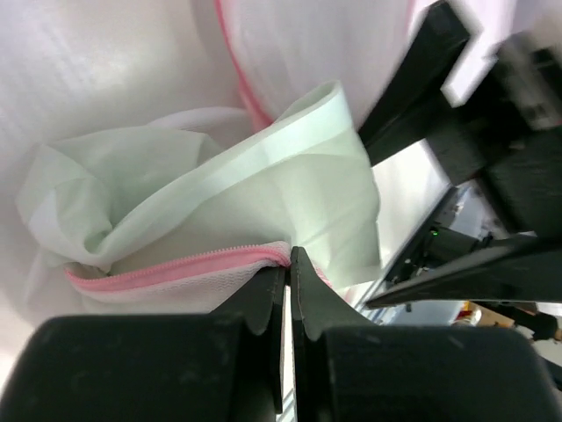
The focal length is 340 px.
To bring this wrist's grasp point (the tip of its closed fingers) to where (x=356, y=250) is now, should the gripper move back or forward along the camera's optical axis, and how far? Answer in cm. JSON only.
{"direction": "forward", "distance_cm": 4.3}

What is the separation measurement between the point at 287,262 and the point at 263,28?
4.70 inches

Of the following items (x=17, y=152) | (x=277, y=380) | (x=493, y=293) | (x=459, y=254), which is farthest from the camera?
(x=459, y=254)

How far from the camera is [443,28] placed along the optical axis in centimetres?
13.7

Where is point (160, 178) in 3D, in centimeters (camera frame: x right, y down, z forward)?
(-5.5, -1.4, 14.9)

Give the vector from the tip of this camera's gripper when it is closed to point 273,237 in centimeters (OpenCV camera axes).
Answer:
(-0.6, -0.9, -1.0)

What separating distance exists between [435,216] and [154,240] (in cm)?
44.4

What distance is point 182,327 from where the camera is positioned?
0.110 ft

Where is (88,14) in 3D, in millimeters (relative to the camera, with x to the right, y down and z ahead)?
(-67, -67, 115)

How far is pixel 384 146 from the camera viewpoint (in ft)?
0.627

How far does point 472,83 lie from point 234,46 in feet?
1.266

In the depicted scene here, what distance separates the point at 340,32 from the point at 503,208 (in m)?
0.141

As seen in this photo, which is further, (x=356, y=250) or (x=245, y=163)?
(x=356, y=250)

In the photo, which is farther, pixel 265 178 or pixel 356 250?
pixel 356 250

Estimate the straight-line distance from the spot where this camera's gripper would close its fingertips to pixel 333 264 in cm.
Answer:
4.4

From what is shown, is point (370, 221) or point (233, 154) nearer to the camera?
point (233, 154)

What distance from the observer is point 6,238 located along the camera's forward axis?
0.392 ft

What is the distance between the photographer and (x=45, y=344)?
33 millimetres

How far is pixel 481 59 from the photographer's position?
428 millimetres

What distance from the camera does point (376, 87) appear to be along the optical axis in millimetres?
266

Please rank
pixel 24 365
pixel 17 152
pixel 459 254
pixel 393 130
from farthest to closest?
pixel 459 254
pixel 393 130
pixel 17 152
pixel 24 365

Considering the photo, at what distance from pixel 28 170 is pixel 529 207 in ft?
0.674

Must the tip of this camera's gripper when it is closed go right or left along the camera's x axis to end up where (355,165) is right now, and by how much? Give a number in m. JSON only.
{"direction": "right", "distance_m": 0.031}

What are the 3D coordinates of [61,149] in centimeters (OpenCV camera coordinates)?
(-8.1, -2.2, 12.3)

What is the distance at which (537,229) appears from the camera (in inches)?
6.16

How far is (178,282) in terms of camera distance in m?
0.111

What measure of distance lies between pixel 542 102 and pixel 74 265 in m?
0.192
